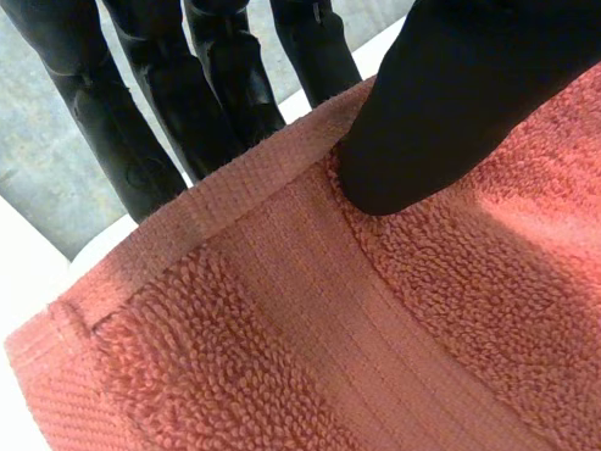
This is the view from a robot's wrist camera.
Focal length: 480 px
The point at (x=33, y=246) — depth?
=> That's 599 mm.
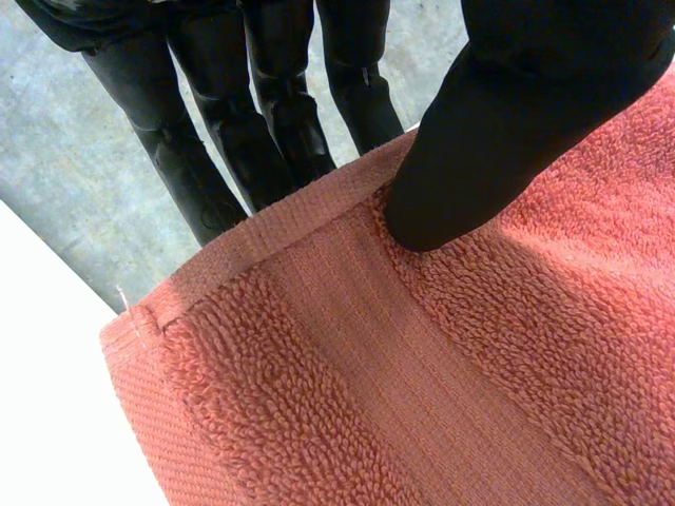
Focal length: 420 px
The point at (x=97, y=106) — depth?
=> That's 560 mm.
